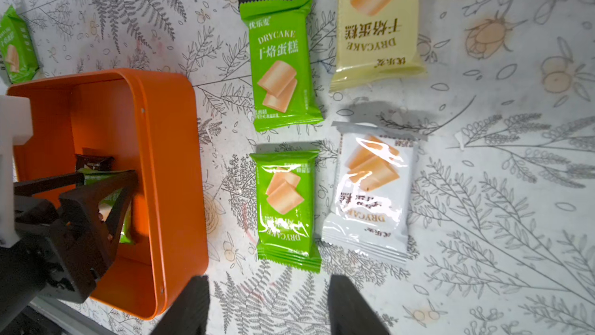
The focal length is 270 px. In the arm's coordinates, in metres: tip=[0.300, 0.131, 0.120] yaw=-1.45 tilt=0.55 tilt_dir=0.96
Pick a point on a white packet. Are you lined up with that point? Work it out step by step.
White packet: pixel (365, 221)
Going straight down, the gripper lands at: (331, 199)
Offset right in the image ≈ 0.024 m
Offset up in the image ≈ -0.006 m
Image right, in the arm's axes = (cos(yaw), sin(yaw)) = (cos(-1.45), sin(-1.45)) = (0.121, -0.993)
Image up, in the arm's axes = (-sin(yaw), cos(yaw)) = (0.993, 0.121)
Move = offset right · image right + offset up · image up = 0.024 · (0.121, -0.993) + (-0.006) · (0.993, 0.121) = (-0.003, -0.025) m
Goal = tip + move = (0.300, 0.131) + (-0.003, -0.025) = (0.297, 0.106) m
Length of the move = √((-0.003)² + (-0.025)²) = 0.025 m
Lined up (within 0.02 m)? 0.025 ≥ 0.02, so no
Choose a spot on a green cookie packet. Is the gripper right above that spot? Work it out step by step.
Green cookie packet: pixel (12, 34)
Going straight down, the gripper lands at: (331, 199)
Offset right in the image ≈ -0.376 m
Offset up in the image ≈ 0.140 m
Image right, in the arm's axes = (cos(yaw), sin(yaw)) = (cos(-1.45), sin(-1.45)) = (0.121, -0.993)
Image up, in the arm's axes = (-sin(yaw), cos(yaw)) = (0.993, 0.121)
Move = offset right · image right + offset up · image up = -0.376 · (0.121, -0.993) + 0.140 · (0.993, 0.121) = (0.094, 0.390) m
Goal = tip + move = (0.300, 0.131) + (0.094, 0.390) = (0.394, 0.521) m
Length of the move = √(0.094² + 0.390²) = 0.401 m
Lined up (within 0.02 m)? 0.401 ≥ 0.02, so no
